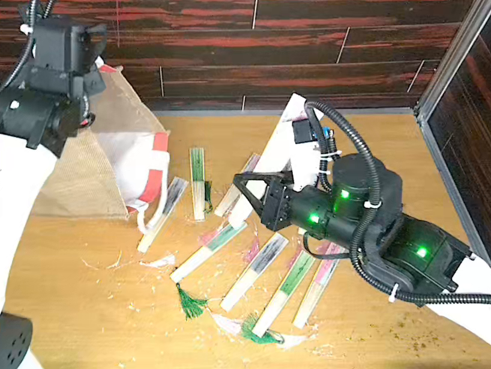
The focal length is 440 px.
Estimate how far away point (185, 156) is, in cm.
110.0
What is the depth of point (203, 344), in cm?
83.9
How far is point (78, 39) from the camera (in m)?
0.519
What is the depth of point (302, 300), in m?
0.883
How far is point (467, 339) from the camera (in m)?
0.842
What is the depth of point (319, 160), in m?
0.561
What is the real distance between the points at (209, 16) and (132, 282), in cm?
60.6
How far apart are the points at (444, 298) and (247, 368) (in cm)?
45.9
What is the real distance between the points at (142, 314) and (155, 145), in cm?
33.6
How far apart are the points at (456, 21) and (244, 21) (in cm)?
50.6
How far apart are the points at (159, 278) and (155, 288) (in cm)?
2.2
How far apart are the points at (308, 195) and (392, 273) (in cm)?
13.5
